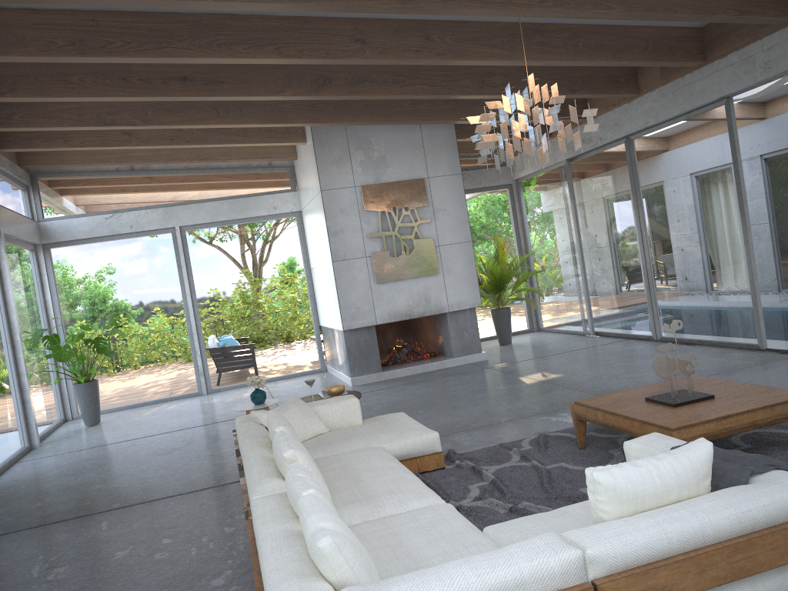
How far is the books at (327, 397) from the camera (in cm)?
618.8
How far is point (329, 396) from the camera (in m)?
6.181
